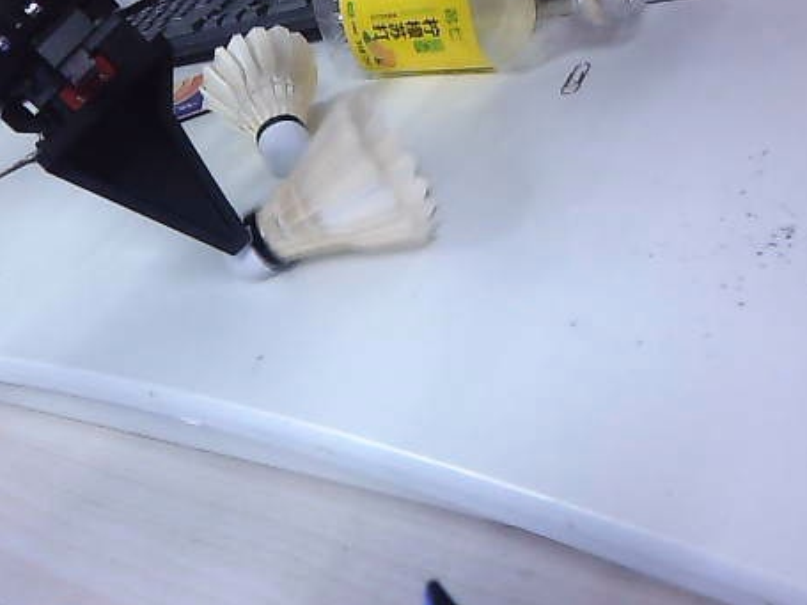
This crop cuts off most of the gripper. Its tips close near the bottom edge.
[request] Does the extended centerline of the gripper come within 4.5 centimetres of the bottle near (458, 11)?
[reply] no
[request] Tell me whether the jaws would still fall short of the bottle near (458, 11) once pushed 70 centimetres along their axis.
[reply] no
